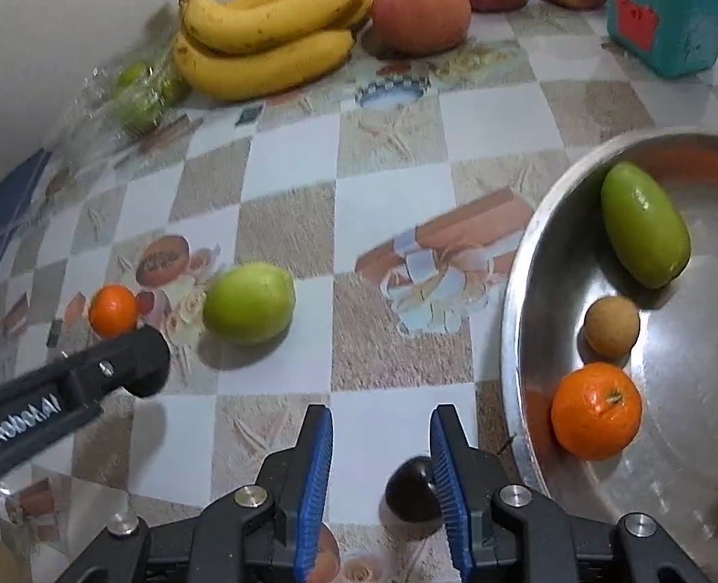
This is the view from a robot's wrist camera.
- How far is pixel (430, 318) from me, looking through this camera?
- 194 millimetres
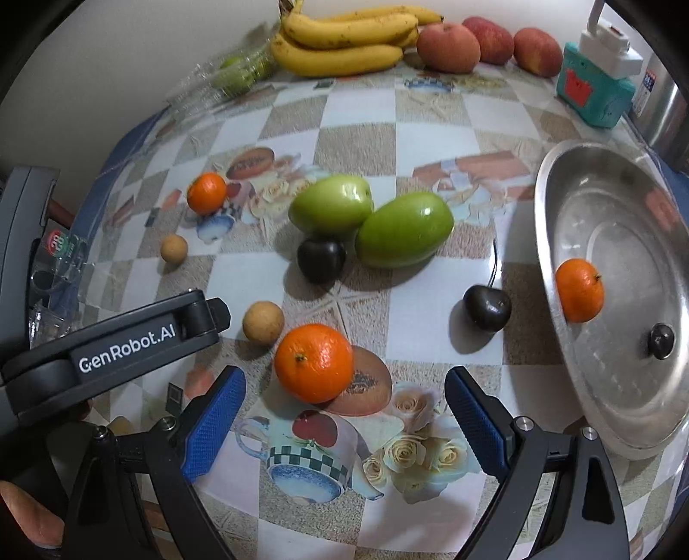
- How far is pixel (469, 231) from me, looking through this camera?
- 149 millimetres
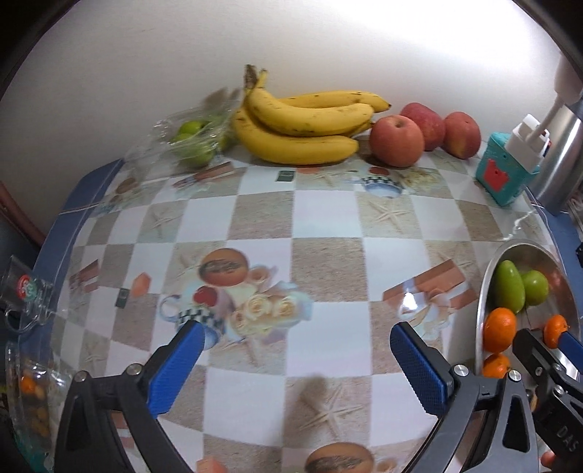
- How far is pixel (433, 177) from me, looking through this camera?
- 245 millimetres
